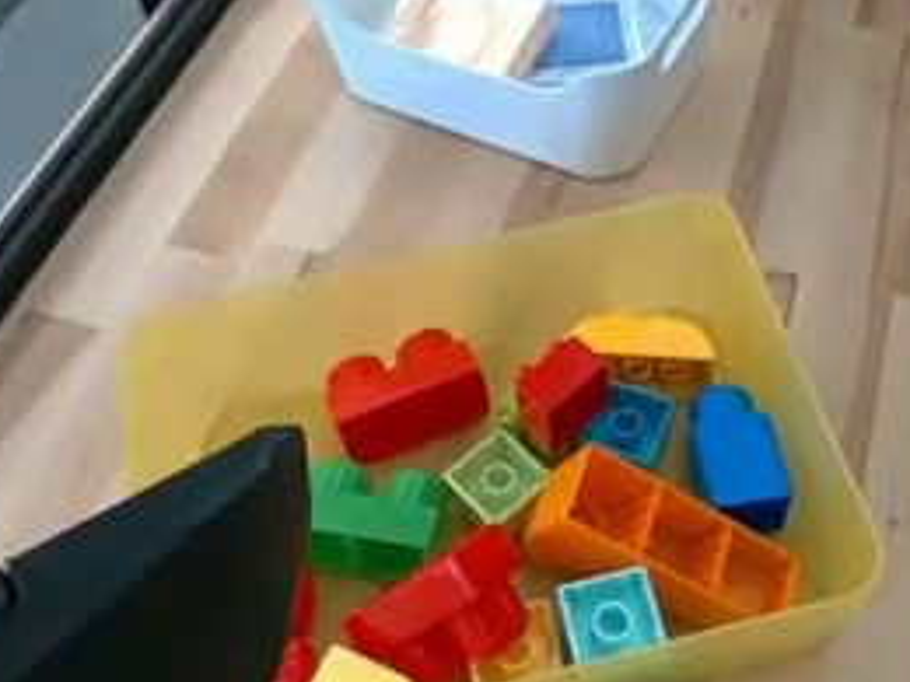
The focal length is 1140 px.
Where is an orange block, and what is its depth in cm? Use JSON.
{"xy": [614, 519], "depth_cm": 41.6}
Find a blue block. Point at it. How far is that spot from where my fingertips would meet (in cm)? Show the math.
Where the fingertips would meet: at (678, 467), depth ~ 11.0 cm
Blue block: at (740, 470), depth ~ 43.9 cm
Forward = object depth - fingertip depth = 43.9 - 11.0 = 32.9 cm
Right of the fingertips ~ 5.5 cm
Down from the fingertips ~ 5.9 cm
Distance = sqrt(forward**2 + right**2 + down**2) = sqrt(32.9**2 + 5.5**2 + 5.9**2) = 33.9 cm
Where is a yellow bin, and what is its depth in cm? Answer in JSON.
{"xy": [232, 358], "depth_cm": 48.4}
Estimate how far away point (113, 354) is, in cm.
52.7
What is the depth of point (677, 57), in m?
0.566
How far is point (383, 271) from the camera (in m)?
0.481
